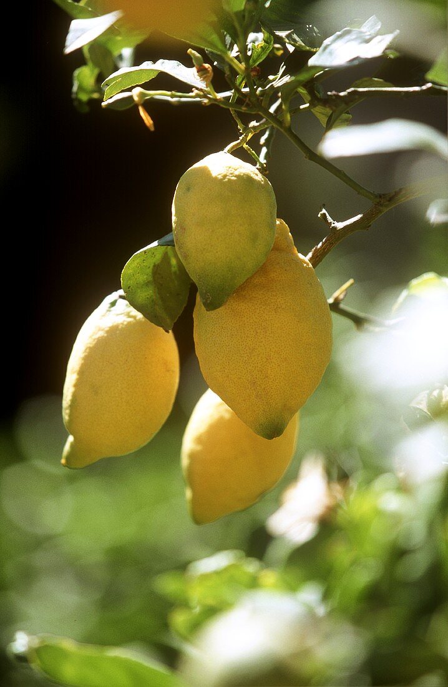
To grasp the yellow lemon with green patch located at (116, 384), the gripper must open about 6 cm.
